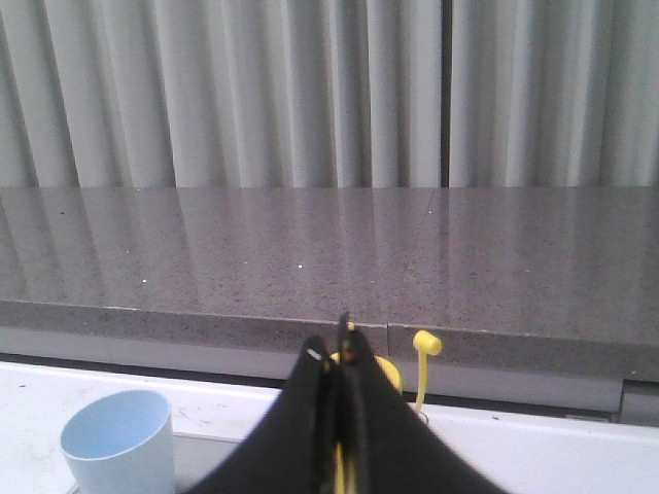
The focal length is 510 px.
Q1. Pixel (253, 51): less than 1900 millimetres from camera?
A1. yes

Q2. Pixel (571, 86): less than 2000 millimetres from camera?
A2. yes

Q3. Pixel (310, 414): less than 200 millimetres from camera?
A3. yes

Q4. Pixel (264, 65): less than 400 millimetres from camera?
A4. no

Q5. Pixel (655, 16): less than 480 millimetres from camera?
A5. no

Q6. Pixel (295, 462): less than 40 millimetres from camera?
A6. no

